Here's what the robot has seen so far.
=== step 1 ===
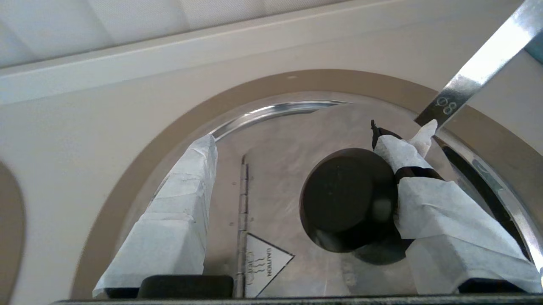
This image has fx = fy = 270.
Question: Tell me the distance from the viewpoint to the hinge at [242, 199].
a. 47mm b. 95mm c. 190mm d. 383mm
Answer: c. 190mm

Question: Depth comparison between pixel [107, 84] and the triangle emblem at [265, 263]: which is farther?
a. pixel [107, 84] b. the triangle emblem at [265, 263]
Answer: a. pixel [107, 84]

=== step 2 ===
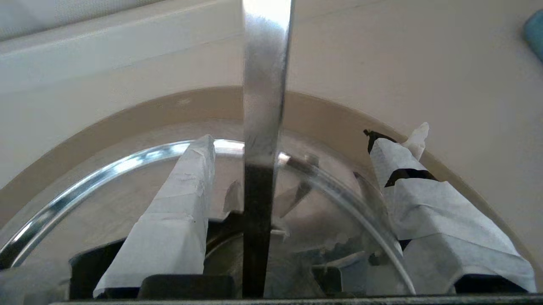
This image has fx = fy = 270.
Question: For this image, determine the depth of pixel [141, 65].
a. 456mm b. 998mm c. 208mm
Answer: c. 208mm

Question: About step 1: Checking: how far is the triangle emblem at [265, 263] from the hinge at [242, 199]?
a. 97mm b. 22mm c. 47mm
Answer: c. 47mm

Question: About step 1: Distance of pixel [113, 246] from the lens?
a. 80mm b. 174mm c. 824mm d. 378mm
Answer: b. 174mm

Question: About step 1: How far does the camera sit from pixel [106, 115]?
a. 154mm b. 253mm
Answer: b. 253mm

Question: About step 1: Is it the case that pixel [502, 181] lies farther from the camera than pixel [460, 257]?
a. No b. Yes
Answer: b. Yes

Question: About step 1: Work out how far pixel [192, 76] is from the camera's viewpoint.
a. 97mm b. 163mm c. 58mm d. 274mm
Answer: d. 274mm

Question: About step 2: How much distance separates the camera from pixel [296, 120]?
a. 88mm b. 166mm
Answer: b. 166mm

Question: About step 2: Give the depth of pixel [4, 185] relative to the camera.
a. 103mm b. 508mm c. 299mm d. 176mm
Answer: d. 176mm

